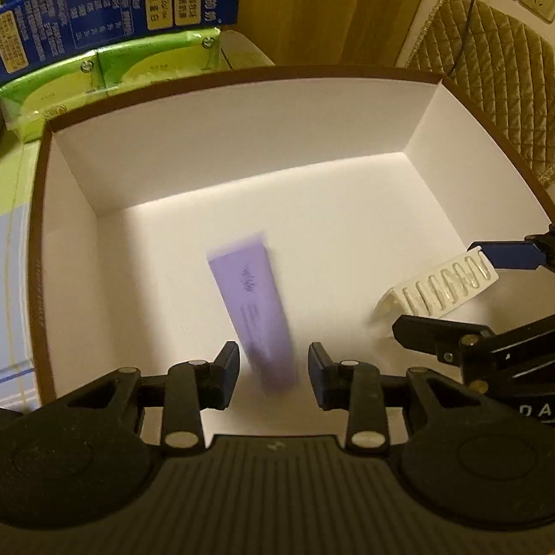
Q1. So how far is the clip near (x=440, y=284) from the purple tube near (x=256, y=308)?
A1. Around 12 cm.

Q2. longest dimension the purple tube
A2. Around 12 cm.

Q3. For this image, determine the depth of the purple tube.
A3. Around 22 cm.

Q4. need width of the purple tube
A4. Around 4 cm.

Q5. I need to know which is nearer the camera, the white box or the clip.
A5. The clip.

